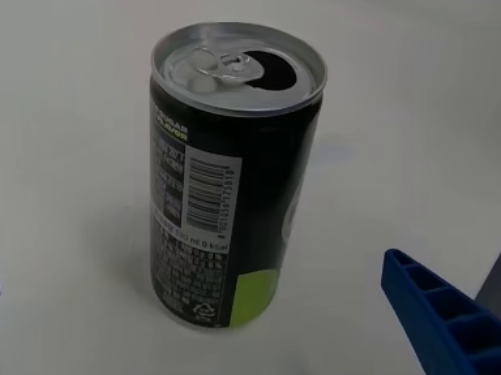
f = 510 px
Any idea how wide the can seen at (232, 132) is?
About 4.8 centimetres across.
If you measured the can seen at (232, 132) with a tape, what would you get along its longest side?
11.1 centimetres.
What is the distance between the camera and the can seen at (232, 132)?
The can seen at (232, 132) sits about 13.7 centimetres away.
